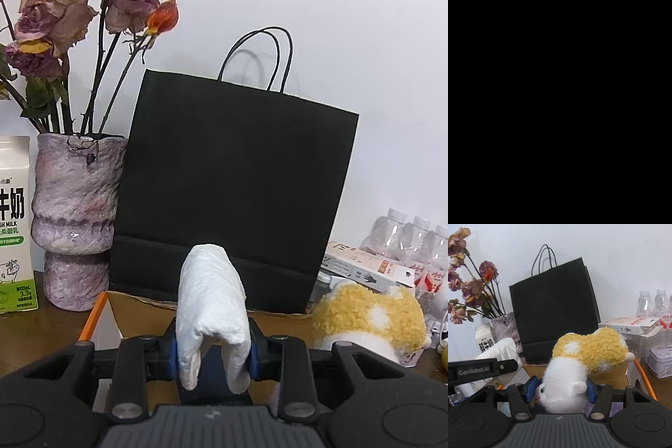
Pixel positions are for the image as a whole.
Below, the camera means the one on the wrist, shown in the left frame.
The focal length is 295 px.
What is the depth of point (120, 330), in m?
0.342
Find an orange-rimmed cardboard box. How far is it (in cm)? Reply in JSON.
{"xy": [105, 304], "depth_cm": 30.9}
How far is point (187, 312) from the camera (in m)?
0.117
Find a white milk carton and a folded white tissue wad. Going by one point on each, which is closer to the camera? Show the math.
White milk carton: pixel (6, 226), depth ≈ 29.4 cm
Folded white tissue wad: pixel (209, 304), depth ≈ 11.7 cm
Depths: 11.7 < 29.4
Closer: folded white tissue wad
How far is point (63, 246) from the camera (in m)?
0.327
